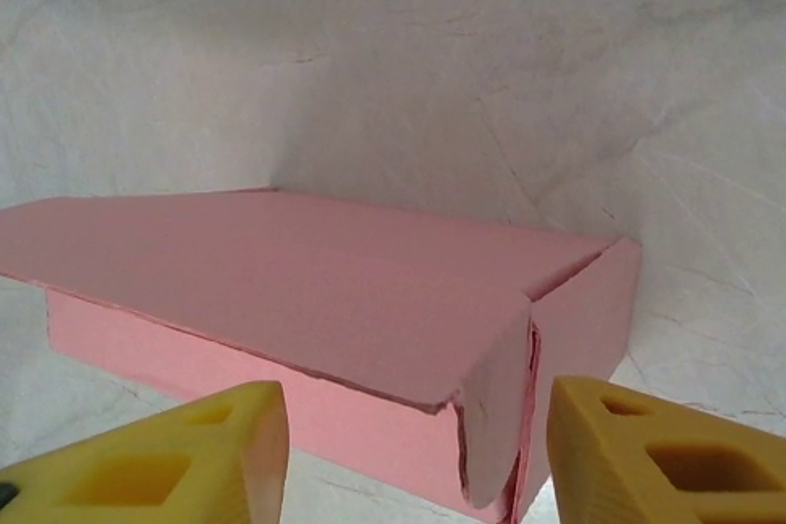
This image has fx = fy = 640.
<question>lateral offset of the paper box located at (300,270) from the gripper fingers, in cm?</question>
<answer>Left 2.4cm.</answer>
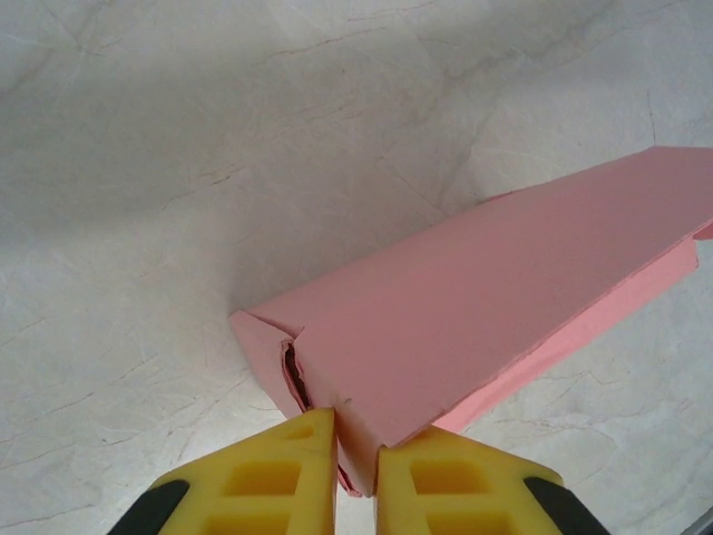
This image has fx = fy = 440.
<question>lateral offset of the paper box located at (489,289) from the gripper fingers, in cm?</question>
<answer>Right 3.3cm.</answer>
